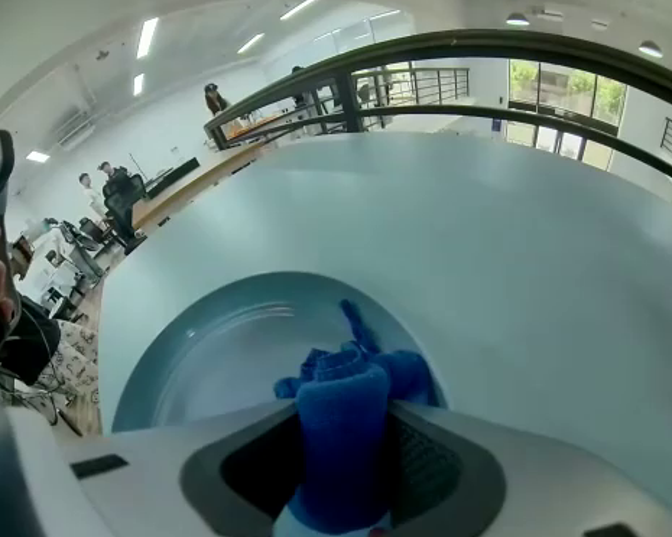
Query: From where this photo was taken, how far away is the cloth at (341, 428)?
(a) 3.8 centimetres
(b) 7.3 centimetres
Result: (b)
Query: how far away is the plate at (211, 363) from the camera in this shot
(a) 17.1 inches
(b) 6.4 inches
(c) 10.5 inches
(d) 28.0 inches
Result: (b)
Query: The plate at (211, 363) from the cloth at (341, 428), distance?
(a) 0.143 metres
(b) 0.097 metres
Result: (a)
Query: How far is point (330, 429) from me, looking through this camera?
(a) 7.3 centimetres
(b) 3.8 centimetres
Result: (a)
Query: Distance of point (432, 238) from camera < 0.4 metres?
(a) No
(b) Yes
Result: (b)
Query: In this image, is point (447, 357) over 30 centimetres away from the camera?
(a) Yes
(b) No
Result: (b)
